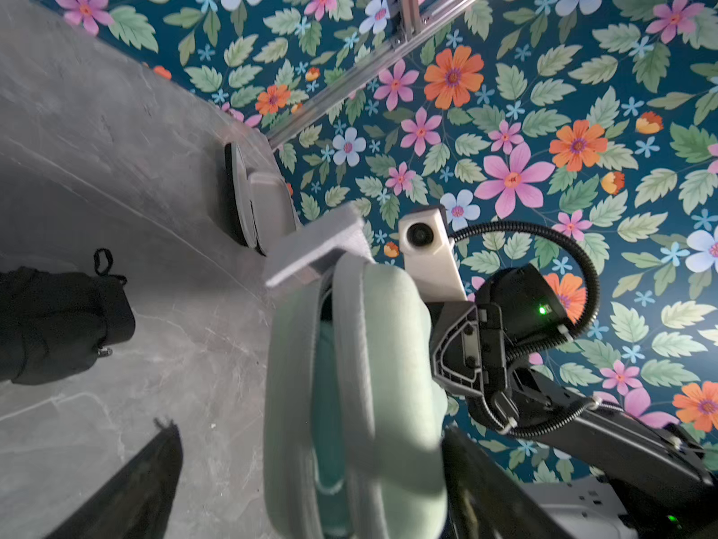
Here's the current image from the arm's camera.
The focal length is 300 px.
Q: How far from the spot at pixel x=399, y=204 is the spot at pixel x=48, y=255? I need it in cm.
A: about 67.1 centimetres
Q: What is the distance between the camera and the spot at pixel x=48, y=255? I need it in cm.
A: about 21.7 centimetres
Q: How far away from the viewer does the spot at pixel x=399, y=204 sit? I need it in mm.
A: about 771 millimetres
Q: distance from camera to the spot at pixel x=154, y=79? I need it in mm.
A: about 416 millimetres
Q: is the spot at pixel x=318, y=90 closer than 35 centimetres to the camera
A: no
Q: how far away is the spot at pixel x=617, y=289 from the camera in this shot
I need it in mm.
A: about 686 millimetres
